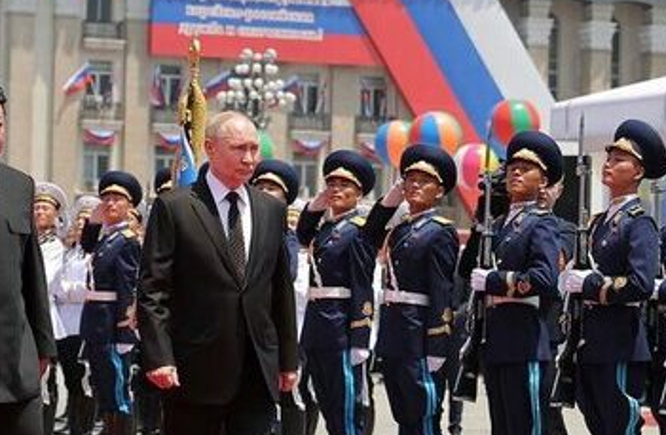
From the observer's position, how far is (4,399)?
9.92 m

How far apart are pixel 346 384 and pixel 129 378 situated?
3.54m

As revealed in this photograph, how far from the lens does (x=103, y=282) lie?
18046 mm

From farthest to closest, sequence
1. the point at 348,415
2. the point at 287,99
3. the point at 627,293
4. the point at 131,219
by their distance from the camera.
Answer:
the point at 287,99 > the point at 131,219 > the point at 348,415 > the point at 627,293

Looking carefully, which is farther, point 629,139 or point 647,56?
point 647,56

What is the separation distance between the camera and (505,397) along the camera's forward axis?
1328 centimetres

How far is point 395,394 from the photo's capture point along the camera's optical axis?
14235 millimetres

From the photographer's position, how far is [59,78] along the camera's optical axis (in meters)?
64.8

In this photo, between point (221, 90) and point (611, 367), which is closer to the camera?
point (611, 367)

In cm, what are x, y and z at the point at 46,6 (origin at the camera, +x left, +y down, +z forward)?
(676, -497, 6469)

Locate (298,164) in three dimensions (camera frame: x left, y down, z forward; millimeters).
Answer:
(839, -1308, 67169)

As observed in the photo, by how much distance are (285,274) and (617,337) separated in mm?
2521

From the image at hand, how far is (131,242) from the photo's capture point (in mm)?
18040

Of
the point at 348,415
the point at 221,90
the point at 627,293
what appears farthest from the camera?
the point at 221,90

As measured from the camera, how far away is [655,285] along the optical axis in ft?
41.6

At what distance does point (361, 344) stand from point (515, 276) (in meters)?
1.93

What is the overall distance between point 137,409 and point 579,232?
8337mm

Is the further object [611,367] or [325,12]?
[325,12]

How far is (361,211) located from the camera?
54.9ft

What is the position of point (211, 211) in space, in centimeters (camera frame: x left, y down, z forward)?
(47, -2, 1050)

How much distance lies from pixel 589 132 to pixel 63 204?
7.79 meters

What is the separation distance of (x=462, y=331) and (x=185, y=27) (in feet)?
146

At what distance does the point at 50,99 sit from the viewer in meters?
64.8
